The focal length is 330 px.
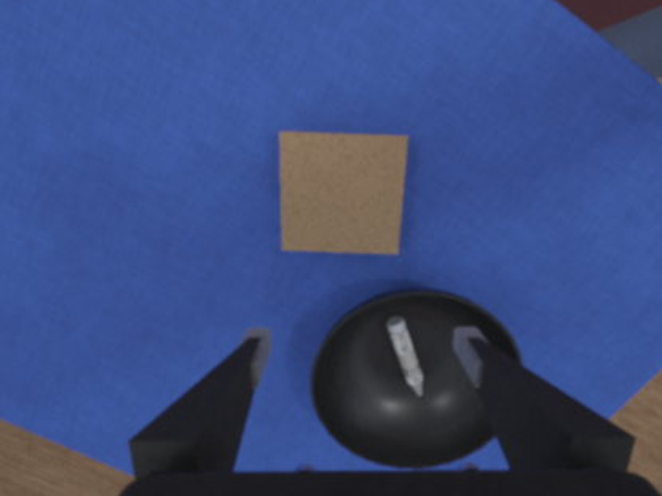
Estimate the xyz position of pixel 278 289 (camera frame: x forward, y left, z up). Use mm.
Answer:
(326, 50, -39)

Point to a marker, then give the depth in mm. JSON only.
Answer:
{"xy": [405, 353], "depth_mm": 315}

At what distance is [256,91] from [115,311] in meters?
0.254

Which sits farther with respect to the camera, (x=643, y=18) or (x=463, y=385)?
(x=643, y=18)

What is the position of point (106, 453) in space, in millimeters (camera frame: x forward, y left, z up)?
(406, 255, -232)

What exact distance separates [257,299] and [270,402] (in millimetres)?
123

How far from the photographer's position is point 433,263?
30.9 cm

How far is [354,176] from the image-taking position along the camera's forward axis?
0.845ft

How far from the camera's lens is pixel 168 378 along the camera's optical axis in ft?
1.204

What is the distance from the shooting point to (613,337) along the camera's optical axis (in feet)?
1.068

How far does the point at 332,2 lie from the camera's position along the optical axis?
0.797 feet

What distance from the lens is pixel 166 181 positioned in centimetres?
29.6

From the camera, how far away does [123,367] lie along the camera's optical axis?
365 mm

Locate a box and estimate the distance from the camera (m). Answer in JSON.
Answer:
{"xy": [342, 192], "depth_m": 0.262}

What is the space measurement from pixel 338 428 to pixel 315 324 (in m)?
0.095

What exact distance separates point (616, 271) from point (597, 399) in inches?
5.74

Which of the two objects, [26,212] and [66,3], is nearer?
[66,3]

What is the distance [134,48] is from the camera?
26.2 cm

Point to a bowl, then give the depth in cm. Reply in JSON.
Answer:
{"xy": [378, 389], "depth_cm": 35.0}
